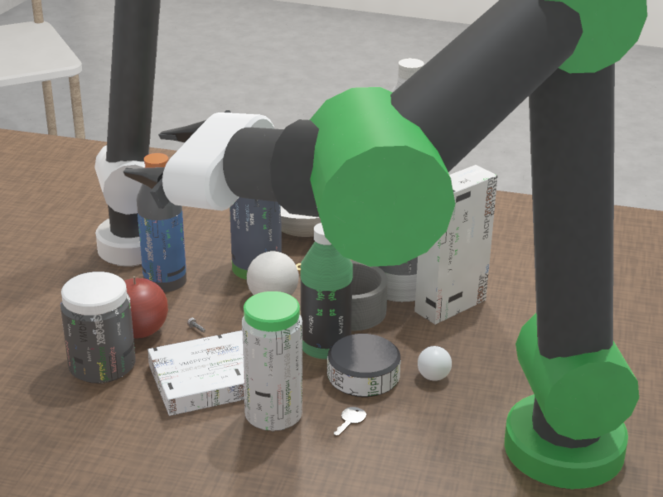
| range to the box at (199, 372) | 1.31 m |
| measured depth of the key at (350, 418) | 1.27 m |
| the jar at (98, 327) distance from viewpoint | 1.28 m |
| the jar at (98, 327)–the key at (350, 418) distance | 0.30 m |
